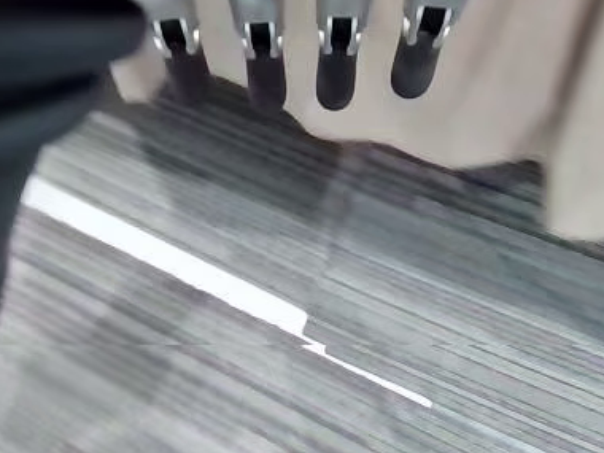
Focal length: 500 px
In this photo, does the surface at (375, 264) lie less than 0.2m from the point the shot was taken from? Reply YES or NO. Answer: NO
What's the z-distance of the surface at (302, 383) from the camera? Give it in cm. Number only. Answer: 49.0
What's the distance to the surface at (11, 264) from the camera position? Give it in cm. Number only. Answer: 55.3
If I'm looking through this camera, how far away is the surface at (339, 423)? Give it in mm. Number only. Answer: 482
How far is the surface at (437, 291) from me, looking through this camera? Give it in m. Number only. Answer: 0.480
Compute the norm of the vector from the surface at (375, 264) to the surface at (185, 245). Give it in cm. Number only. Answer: 19.7
